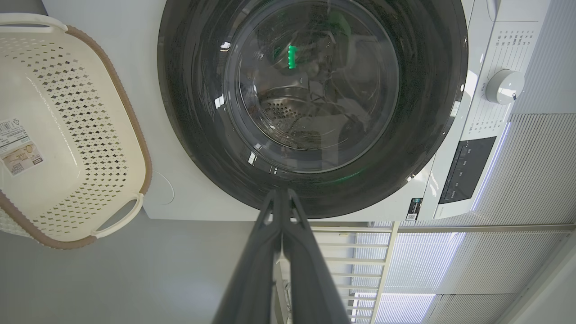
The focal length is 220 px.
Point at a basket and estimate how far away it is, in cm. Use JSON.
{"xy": [63, 131], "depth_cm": 36.9}
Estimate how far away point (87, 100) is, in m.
0.357
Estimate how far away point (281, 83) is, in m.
0.370
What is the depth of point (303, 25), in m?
0.324
